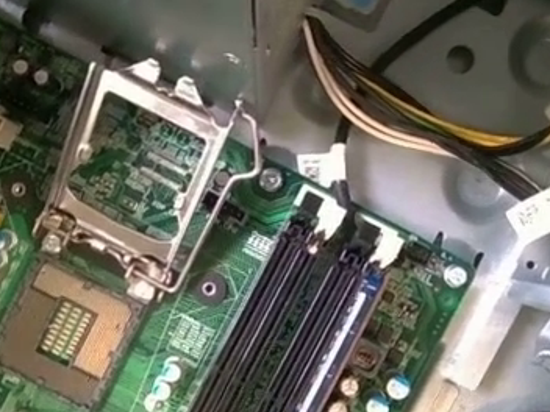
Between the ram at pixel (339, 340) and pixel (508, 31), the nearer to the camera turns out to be the ram at pixel (339, 340).
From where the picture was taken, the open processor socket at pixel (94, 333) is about 8.3 in away.
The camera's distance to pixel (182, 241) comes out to 8.3 in.
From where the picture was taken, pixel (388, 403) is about 8.1 in away.
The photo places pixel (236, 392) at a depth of 8.2 in.
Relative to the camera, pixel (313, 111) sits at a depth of 9.0 in.
